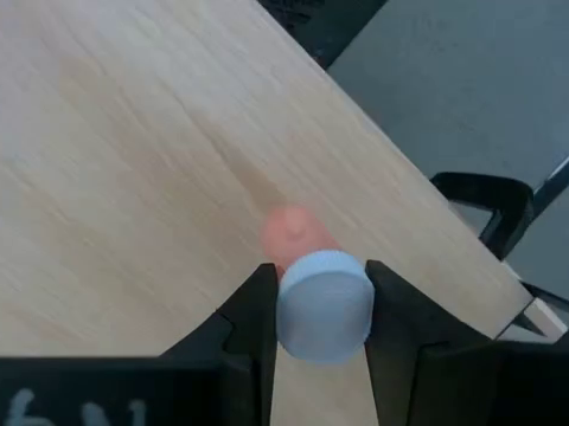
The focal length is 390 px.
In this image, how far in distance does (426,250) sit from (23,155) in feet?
0.583

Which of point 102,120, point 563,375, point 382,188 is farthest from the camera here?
point 382,188

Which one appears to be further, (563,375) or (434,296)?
(434,296)

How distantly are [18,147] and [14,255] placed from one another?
1.75 inches

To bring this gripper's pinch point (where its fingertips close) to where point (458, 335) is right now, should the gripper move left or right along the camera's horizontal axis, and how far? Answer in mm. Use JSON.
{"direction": "right", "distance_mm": 22}

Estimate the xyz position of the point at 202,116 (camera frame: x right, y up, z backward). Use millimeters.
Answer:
(-34, 39, -156)

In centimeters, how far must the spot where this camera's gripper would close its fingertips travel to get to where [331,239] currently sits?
6.6

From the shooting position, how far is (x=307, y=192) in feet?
0.552

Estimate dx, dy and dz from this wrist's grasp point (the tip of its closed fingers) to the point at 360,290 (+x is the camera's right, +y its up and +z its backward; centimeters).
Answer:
(1.0, 0.2, 1.9)

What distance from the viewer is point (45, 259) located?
0.516ft

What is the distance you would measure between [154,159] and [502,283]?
6.83 inches

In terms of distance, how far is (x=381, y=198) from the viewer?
0.173 meters

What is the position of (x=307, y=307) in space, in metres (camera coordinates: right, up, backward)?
(0.005, -0.022, -0.090)

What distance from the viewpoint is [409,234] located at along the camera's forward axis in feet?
0.586

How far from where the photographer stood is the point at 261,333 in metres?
0.068

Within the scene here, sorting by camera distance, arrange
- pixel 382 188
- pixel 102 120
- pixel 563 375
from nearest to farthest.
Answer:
1. pixel 563 375
2. pixel 102 120
3. pixel 382 188

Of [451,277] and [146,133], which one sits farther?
[451,277]

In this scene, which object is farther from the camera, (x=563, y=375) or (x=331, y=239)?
(x=331, y=239)

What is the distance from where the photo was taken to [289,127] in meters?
0.162

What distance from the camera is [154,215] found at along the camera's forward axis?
0.528 feet

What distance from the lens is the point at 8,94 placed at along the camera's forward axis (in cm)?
14.4

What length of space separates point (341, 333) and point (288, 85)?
0.106 m

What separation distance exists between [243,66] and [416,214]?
0.100 metres

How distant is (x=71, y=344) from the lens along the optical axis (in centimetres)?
16.5

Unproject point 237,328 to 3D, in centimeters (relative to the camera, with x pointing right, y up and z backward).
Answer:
(-0.8, -2.0, -6.7)

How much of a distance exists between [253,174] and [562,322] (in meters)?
0.185

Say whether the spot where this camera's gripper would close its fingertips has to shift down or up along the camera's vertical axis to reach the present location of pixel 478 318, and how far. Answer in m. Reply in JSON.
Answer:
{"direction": "down", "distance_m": 0.034}
